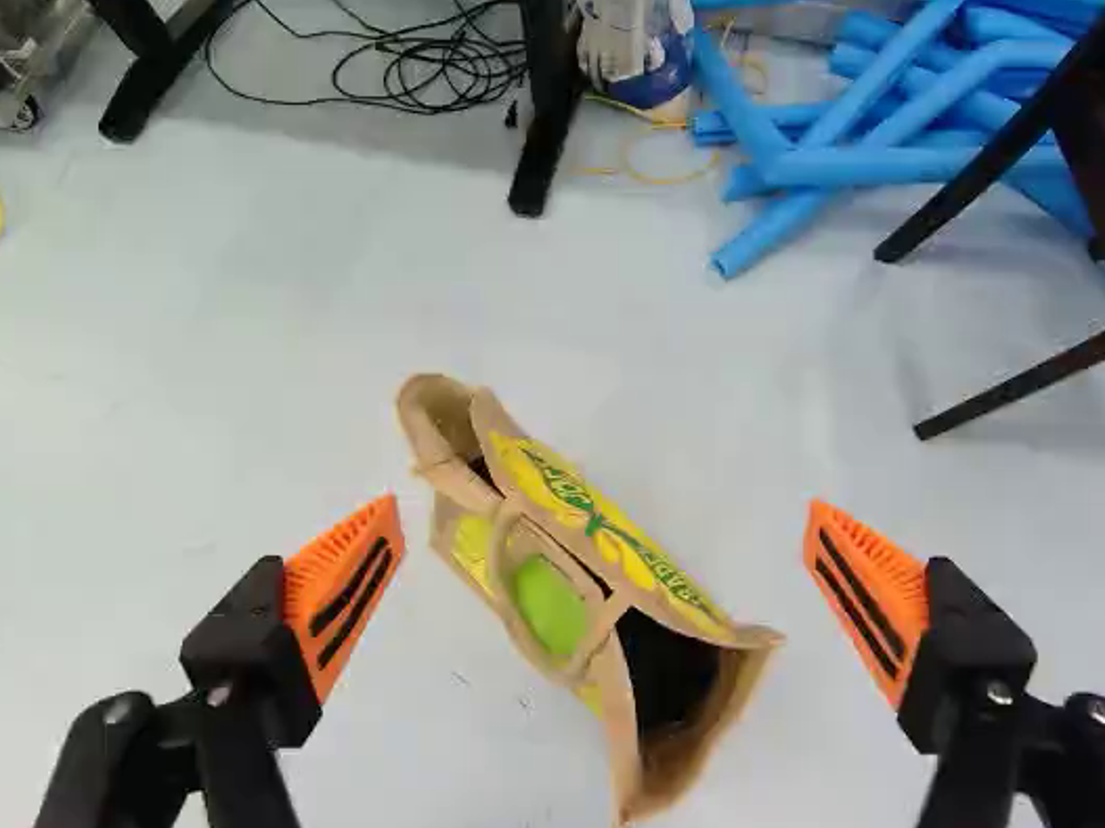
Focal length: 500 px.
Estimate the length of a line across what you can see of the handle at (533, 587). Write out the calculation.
Physical size ~ 15.7 cm
Opposite edges: (488, 545), (597, 647)
Size in the image = sqrt((597 - 488)**2 + (647 - 545)**2) = 149 px
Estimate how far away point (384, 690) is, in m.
0.715
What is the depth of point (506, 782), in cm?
67.4
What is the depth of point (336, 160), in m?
1.018
